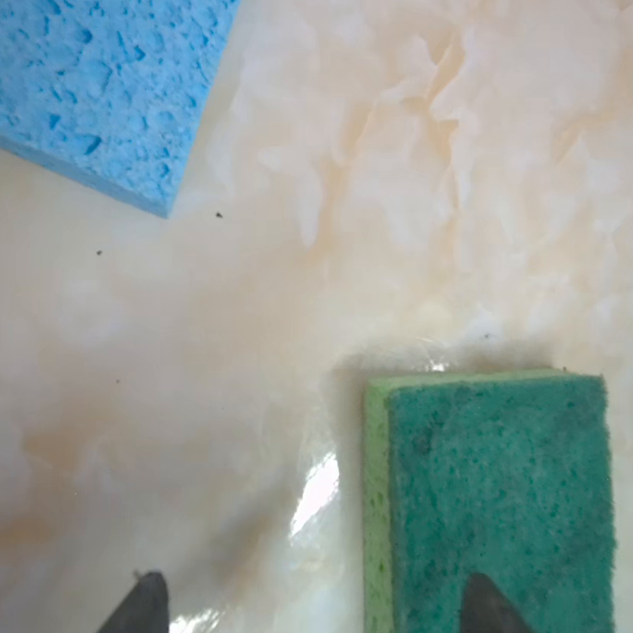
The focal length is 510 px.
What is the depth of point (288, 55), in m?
0.140
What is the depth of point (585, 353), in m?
0.171
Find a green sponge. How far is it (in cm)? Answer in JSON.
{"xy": [493, 487], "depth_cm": 13.3}
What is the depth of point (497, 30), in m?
0.164
